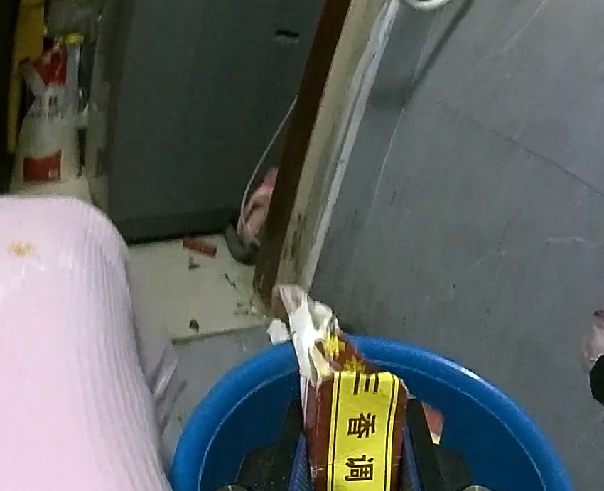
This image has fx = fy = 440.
Straight-line distance, the point at <538, 249> to the point at <187, 487>? [inches]
It comes to 22 inches.

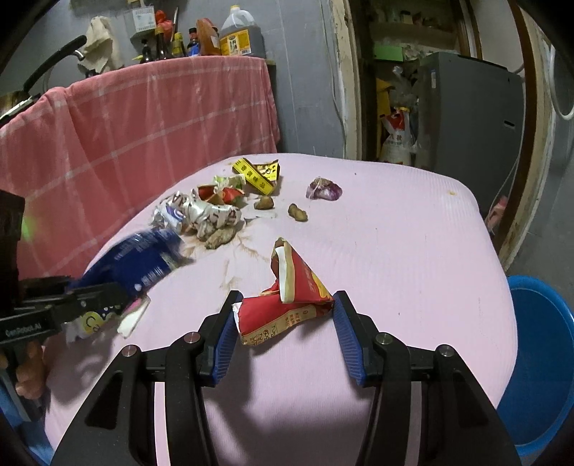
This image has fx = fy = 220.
Straight-line distance, the point at <154, 94> to the point at <232, 89>? [inches]
It comes to 8 inches.

